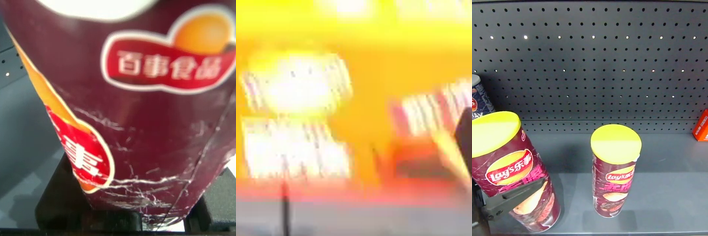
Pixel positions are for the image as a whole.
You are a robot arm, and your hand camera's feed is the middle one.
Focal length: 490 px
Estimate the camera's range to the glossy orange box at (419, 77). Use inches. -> 8.0 inches
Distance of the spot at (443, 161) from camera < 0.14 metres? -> no
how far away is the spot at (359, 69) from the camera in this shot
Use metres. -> 0.196 metres
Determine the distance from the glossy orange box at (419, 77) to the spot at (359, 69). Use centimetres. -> 2.4 centimetres
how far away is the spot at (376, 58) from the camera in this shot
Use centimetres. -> 19.3 centimetres
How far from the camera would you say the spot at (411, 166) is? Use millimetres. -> 242 millimetres
